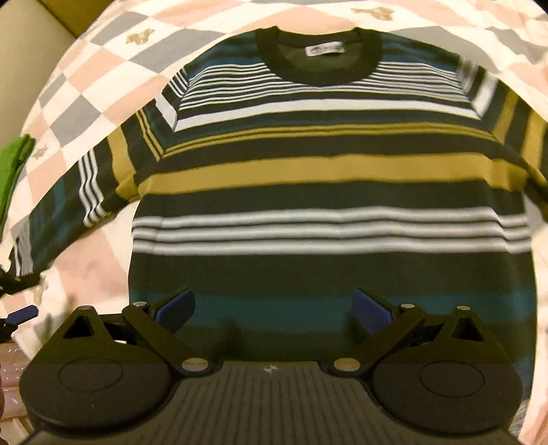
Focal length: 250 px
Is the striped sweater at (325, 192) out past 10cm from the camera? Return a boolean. true
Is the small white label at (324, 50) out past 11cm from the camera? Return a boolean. true
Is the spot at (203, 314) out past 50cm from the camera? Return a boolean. false
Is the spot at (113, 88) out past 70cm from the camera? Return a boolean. false
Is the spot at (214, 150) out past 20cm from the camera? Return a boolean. true
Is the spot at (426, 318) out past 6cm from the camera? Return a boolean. true
